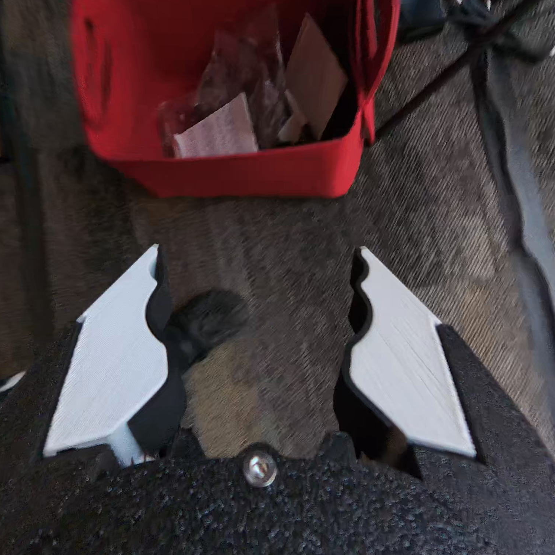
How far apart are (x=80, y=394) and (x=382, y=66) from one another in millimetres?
466

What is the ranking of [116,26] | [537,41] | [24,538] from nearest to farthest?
[24,538]
[116,26]
[537,41]

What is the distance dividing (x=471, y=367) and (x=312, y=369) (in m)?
0.616

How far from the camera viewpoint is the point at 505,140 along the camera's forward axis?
0.643 m

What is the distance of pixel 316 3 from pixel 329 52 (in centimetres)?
11.5

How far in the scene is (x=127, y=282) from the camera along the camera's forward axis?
102mm

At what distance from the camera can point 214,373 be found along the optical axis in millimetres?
683

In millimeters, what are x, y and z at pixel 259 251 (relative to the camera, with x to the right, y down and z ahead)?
(-44, -59, 679)

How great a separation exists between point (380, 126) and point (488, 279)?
394mm

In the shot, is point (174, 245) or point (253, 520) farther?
point (174, 245)

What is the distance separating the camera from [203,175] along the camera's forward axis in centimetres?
49.6

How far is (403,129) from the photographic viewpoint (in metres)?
0.659

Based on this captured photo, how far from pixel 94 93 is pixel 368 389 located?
569mm

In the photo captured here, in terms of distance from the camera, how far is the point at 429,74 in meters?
0.657

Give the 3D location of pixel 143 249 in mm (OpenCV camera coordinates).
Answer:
(-328, -67, 699)

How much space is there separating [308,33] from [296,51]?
45 millimetres

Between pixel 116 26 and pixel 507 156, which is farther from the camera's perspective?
pixel 507 156

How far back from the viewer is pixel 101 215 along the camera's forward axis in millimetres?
708

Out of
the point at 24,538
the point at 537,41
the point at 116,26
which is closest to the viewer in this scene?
the point at 24,538

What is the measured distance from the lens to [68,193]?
28.18 inches

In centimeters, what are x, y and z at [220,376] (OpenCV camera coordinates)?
(-13.5, 22.9, 68.2)

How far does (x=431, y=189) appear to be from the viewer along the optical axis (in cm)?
65.3

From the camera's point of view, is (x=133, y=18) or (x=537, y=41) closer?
(x=133, y=18)
